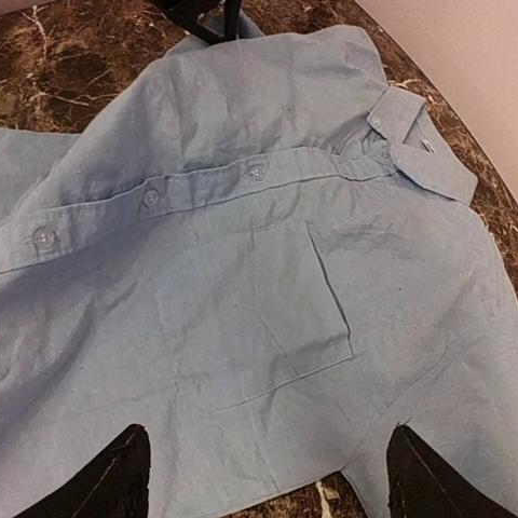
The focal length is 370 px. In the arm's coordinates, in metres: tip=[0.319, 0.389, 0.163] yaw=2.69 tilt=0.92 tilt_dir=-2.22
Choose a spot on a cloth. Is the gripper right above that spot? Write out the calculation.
Cloth: pixel (250, 269)
Where the gripper would land: (217, 435)
Offset right in the image ≈ 0.020 m
Offset up in the image ≈ 0.116 m
Image right, in the arm's axes = (cos(yaw), sin(yaw)) = (cos(2.69), sin(2.69)) = (-0.900, 0.436)
Image up, in the arm's axes = (-sin(yaw), cos(yaw)) = (-0.436, -0.900)
Move = offset right · image right + offset up · image up = 0.020 · (-0.900, 0.436) + 0.116 · (-0.436, -0.900) = (-0.069, -0.096) m
New position = tip + move = (0.319, 0.389) + (-0.069, -0.096) = (0.250, 0.293) m
Length of the move = √((-0.069)² + (-0.096)²) = 0.118 m
Lined up (within 0.02 m)? 0.118 ≥ 0.02, so no
